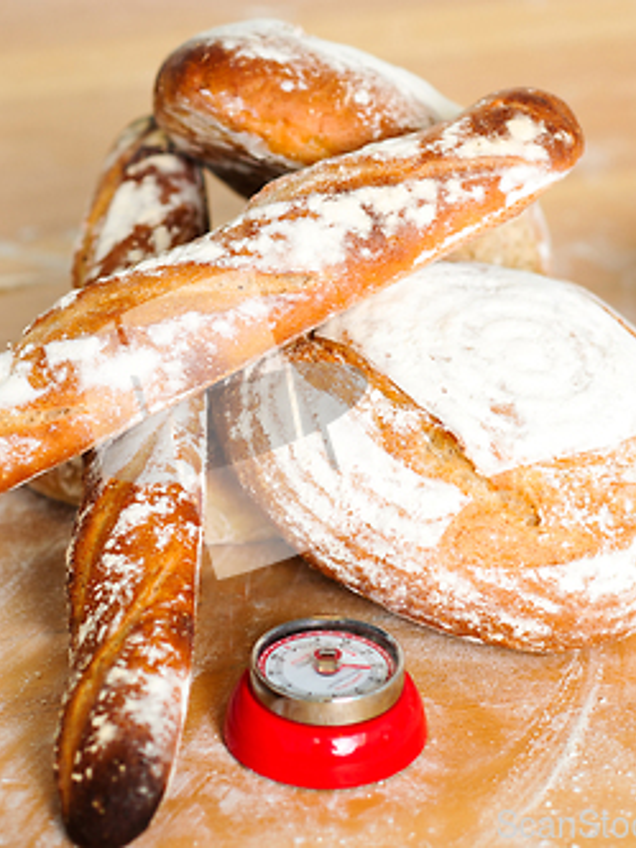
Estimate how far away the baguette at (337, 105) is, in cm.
83.3
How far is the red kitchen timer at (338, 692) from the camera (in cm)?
71.2
